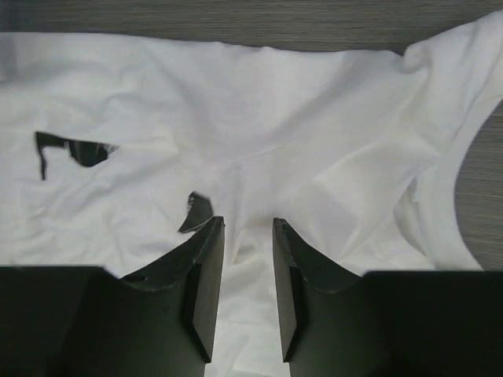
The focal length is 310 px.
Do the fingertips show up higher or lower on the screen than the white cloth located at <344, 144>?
lower

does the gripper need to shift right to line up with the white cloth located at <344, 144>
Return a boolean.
true

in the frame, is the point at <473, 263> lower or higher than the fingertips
lower

